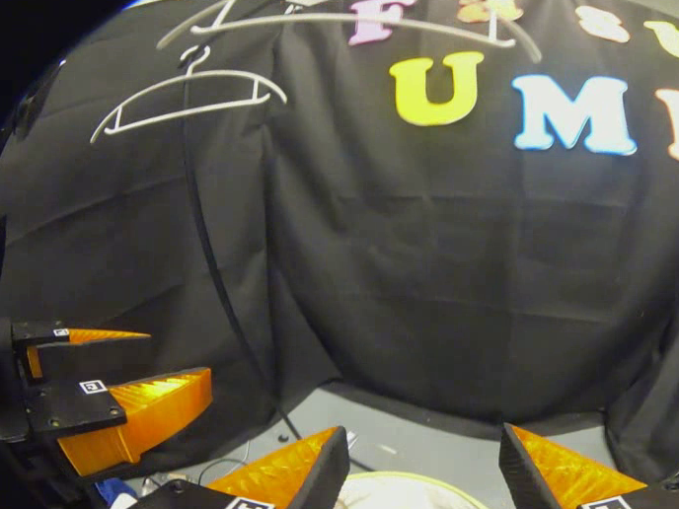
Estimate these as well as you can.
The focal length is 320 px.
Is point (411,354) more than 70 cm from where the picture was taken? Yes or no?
Yes.
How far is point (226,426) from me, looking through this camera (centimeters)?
That's 107.0 cm.
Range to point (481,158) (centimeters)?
That's 78.9 cm.
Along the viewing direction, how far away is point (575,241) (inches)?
Its depth is about 27.1 in.
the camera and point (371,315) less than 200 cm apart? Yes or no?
Yes.
